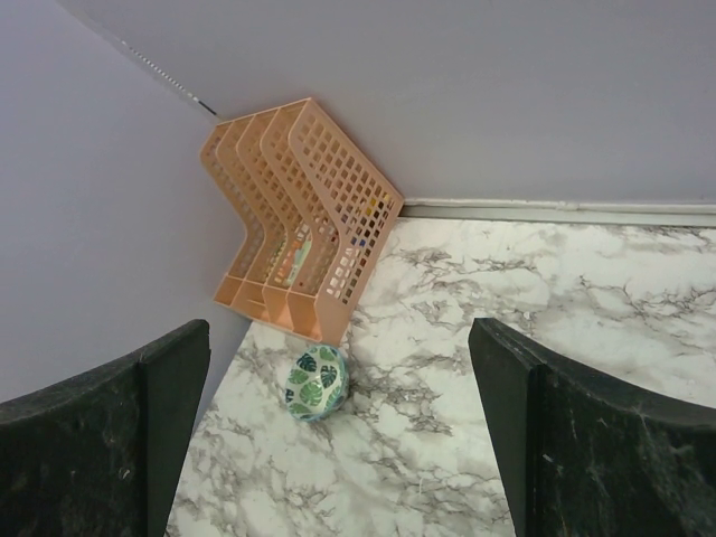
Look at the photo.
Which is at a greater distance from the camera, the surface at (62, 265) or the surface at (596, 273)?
surface at (62, 265)

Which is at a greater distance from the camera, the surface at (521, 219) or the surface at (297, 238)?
surface at (297, 238)

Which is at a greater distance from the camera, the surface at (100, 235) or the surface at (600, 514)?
surface at (100, 235)

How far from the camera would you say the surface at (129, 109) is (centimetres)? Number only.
80.3

